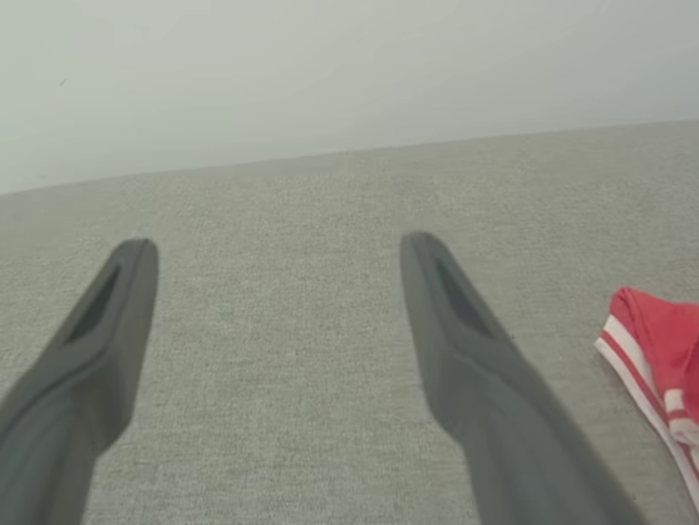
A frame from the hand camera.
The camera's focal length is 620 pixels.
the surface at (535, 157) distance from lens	45 centimetres
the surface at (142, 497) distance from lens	24 centimetres
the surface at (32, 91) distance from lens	66 centimetres
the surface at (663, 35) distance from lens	63 centimetres
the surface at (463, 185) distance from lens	42 centimetres
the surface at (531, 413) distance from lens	7 centimetres
